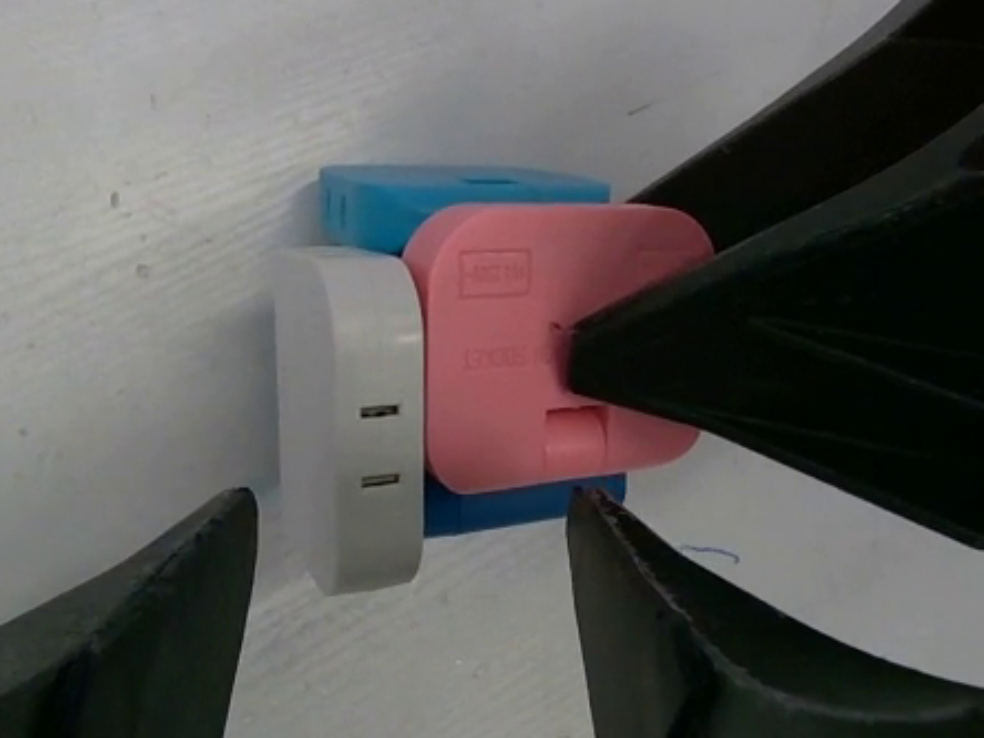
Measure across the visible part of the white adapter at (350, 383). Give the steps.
Actual size ≈ 6.2 cm
Opposite edges: (346, 250), (357, 591)
Apparent size = sqrt((357 - 346)^2 + (591 - 250)^2) = 341 px
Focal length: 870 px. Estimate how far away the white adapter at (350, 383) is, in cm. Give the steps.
Depth = focal length * actual size / apparent size = 870 * 6.2 / 341 = 15.8 cm
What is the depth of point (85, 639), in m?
0.085
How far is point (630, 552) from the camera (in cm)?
11.1
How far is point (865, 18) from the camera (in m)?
0.311
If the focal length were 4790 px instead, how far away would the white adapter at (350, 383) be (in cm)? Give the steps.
Depth = focal length * actual size / apparent size = 4790 * 6.2 / 341 = 87.1 cm
